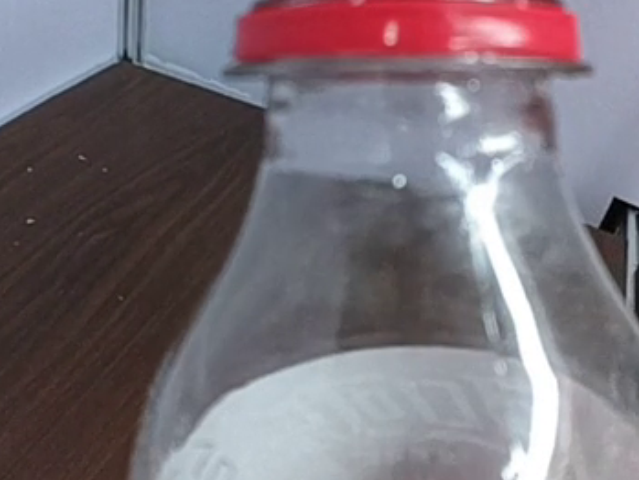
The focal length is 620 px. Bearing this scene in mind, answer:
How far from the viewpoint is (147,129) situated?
685 millimetres

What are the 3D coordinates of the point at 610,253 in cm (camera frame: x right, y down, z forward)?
(31.5, 1.8, 61.7)

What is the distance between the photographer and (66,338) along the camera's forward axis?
44.4 centimetres

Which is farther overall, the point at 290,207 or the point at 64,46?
the point at 64,46

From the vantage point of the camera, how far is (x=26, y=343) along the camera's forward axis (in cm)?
43.3

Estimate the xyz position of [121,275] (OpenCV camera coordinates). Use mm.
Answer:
(-168, 31, 505)

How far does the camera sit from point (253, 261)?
0.067 meters

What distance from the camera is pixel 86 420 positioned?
15.47 inches

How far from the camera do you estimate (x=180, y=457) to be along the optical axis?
2.47 inches

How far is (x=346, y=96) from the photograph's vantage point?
59 millimetres

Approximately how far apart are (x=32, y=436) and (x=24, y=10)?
50.9 centimetres

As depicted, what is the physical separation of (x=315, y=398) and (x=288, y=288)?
0.038ft

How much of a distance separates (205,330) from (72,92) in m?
0.754

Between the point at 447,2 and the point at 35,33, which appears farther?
the point at 35,33

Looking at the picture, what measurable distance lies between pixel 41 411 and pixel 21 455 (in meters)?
0.037

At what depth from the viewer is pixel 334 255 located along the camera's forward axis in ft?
0.199

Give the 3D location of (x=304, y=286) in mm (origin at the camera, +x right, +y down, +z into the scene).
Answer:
(-1, 5, 61)

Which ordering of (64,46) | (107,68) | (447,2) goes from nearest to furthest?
(447,2), (64,46), (107,68)

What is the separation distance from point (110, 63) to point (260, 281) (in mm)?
857

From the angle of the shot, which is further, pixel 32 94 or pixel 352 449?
pixel 32 94

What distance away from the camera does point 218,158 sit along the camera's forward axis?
660 mm

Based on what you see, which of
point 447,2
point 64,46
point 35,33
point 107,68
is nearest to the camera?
point 447,2
